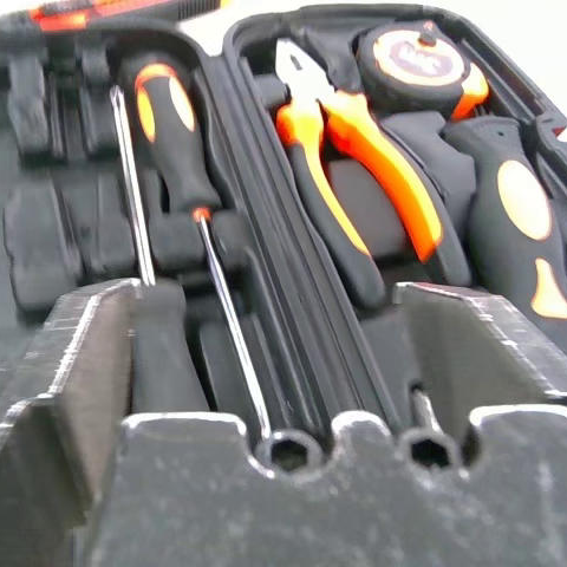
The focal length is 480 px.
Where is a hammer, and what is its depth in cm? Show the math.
Pixel: (528, 225)
Edges: (474, 265), (560, 236)
Size in the image = sqrt((560 - 474)**2 + (265 - 236)**2) = 91 px
Real size ~ 3.5 cm
Depth = focal length * real size / size in the image = 480 * 3.5 / 91 = 18.5 cm
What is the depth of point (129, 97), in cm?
21.0
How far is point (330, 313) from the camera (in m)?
0.152
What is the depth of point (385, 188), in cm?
19.2
